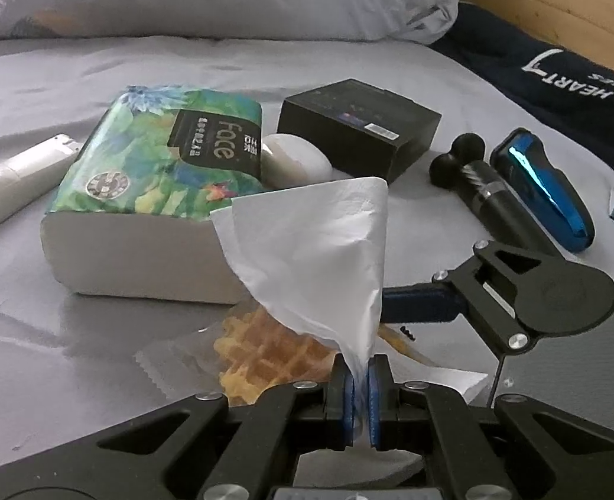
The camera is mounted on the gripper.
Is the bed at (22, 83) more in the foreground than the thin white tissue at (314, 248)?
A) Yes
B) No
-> B) No
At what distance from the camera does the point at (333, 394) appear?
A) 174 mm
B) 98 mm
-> B) 98 mm
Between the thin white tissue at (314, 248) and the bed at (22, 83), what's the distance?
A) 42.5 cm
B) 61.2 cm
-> A) 42.5 cm
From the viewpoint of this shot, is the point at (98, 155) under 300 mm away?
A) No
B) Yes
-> B) Yes
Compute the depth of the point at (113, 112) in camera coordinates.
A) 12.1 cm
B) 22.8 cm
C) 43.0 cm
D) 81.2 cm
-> B) 22.8 cm
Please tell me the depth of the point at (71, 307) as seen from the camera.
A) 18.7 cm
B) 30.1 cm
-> A) 18.7 cm
